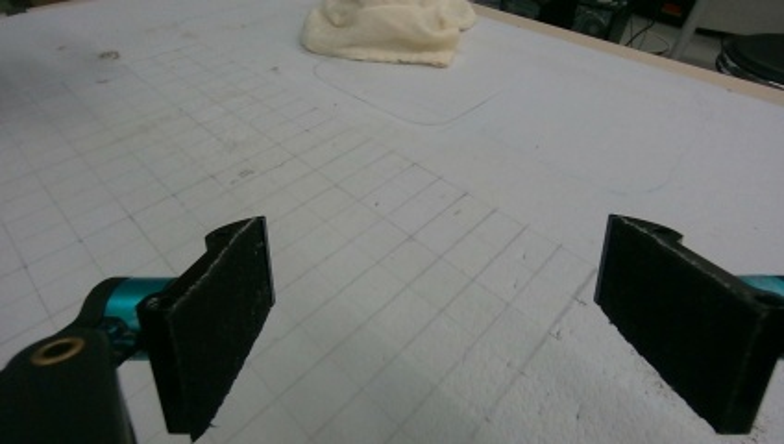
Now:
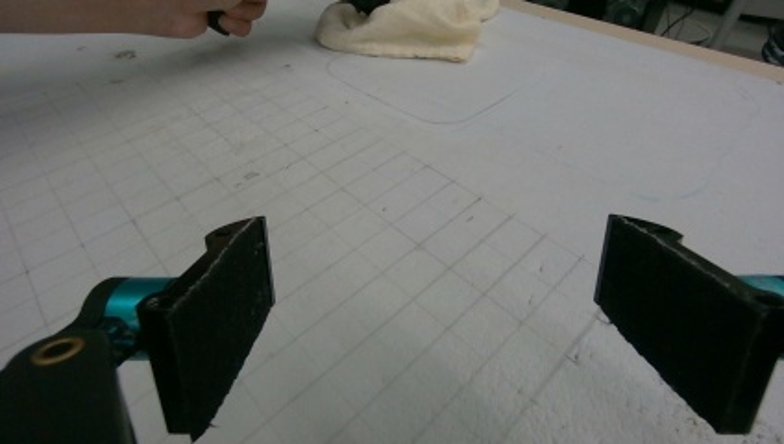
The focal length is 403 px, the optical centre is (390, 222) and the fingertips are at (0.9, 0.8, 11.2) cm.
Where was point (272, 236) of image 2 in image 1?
[271, 232]
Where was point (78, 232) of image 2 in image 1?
[75, 227]
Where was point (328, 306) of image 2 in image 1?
[327, 293]
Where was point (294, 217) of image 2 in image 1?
[291, 212]
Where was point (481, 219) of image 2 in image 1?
[468, 212]
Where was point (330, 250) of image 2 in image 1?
[327, 242]
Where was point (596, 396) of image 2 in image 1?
[576, 366]
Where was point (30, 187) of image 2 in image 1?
[20, 185]
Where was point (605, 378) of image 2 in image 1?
[584, 350]
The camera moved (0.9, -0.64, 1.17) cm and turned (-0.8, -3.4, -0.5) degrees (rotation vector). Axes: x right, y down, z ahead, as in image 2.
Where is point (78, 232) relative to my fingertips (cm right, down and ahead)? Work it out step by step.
Same point in image 1: (75, 227)
Lens distortion: small
With the camera's turn undone = (75, 227) rotated by (0.8, 3.4, 0.5) degrees = (112, 219)
Shift in x = 112 - 78 = 34 px
Pixels from centre = 112 - 390 = -278 px
Depth = (focal length · move right - pixels from centre · move ahead) / shift = (403 · 0.9 - (-278) · 1.17) / 34 = (362.7 - (-325.26)) / 34 = 687.96 / 34 = 20.2 cm
Right of the camera ≈ -15.8 cm
Down from the camera ≈ 0.5 cm
From the fingertips = (right, down, depth) - fingertips = (-15.8, 0.5, 20.2) - (0.9, 0.8, 11.2) = (-16.7, -0.3, 9.0) cm
Would the fingertips close on that exact spot? no
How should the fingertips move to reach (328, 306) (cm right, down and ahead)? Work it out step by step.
Same point in image 1: (327, 293)
Lens distortion: small
With the camera's turn undone = (327, 293) rotated by (0.8, 3.4, 0.5) degrees = (351, 286)
Shift in x = 351 - 328 = 23 px
Pixels from centre = 351 - 390 = -39 px
Depth = (focal length · move right - pixels from centre · move ahead) / shift = (403 · 0.9 - (-39) · 1.17) / 23 = (362.7 - (-45.63)) / 23 = 408.33 / 23 = 17.8 cm
Right of the camera = (x - centre x) · depth / focal length = (328 - 390) · 17.8 / 403 = -2.7 cm
Down from the camera = (y - centre y) · depth / focal length = (306 - 222) · 17.8 / 403 = 3.7 cm
From the fingertips = (right, down, depth) - fingertips = (-2.7, 3.7, 17.8) - (0.9, 0.8, 11.2) = (-3.6, 2.9, 6.6) cm
Would the fingertips close on that exact spot? no
